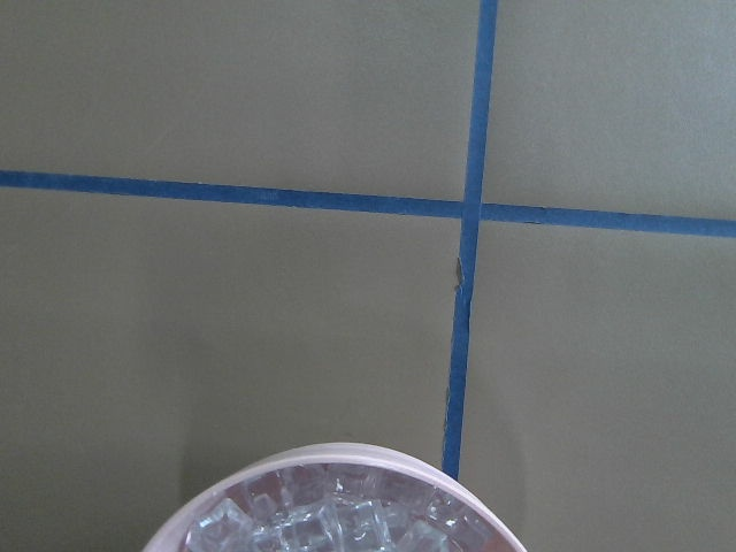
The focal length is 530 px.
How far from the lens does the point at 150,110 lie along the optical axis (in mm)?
321

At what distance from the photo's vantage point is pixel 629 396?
316 mm

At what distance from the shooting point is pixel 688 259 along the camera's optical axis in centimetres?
31.2

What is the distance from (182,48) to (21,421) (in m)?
0.250

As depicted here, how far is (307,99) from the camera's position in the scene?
31.8 cm

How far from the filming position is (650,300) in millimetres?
314

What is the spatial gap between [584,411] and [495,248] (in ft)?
0.363

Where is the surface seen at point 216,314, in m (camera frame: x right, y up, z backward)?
(-0.093, -0.024, -0.323)

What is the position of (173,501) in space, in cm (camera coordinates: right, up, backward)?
(-12.1, -14.0, -32.7)

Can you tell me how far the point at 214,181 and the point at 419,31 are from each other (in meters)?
0.151

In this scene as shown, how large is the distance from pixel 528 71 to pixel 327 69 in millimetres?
119

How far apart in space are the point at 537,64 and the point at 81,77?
0.274 metres

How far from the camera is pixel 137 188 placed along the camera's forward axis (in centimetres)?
32.2

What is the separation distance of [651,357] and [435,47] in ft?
0.733

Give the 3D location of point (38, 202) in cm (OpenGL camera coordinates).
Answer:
(-20.3, 4.4, -32.5)

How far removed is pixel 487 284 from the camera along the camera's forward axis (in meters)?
0.317

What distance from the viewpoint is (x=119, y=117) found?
1.056 ft

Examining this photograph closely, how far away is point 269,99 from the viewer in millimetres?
318
